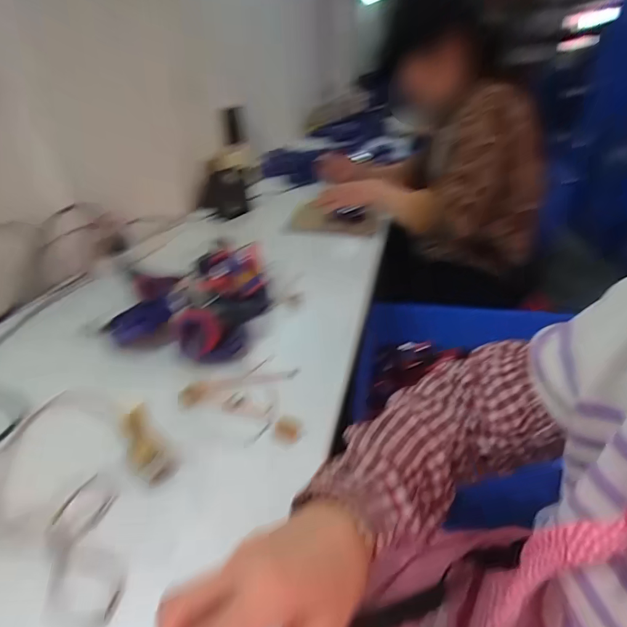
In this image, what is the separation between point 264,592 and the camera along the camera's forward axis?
0.21 m

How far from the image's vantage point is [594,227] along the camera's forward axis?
5.624 ft

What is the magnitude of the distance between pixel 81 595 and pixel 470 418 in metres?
0.36

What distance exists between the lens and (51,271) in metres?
0.78

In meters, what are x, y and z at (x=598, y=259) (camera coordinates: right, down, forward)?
(1.129, -0.213, 1.578)

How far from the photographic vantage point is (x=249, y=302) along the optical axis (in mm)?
634

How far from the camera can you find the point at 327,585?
0.704 ft

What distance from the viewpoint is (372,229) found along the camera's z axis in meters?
0.97

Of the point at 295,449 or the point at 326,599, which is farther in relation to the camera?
the point at 295,449

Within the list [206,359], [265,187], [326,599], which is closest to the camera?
[326,599]

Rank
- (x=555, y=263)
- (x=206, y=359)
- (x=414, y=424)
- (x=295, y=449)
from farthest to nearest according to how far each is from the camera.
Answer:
(x=555, y=263) > (x=206, y=359) > (x=295, y=449) > (x=414, y=424)

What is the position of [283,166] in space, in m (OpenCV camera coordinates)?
(-0.105, -0.507, 1.378)

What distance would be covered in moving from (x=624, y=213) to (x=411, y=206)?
1.35 m

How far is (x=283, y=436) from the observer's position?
1.453 ft

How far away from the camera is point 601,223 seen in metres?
1.68

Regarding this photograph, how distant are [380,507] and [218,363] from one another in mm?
358

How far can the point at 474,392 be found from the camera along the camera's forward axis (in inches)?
13.77

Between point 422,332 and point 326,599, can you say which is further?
point 422,332

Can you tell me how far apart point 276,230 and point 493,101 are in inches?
22.05

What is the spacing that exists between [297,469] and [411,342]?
1.866 feet

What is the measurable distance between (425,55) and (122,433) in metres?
1.37

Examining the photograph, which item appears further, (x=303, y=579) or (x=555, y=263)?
(x=555, y=263)

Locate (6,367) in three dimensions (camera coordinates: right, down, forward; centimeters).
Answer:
(-42.4, 7.4, 55.1)
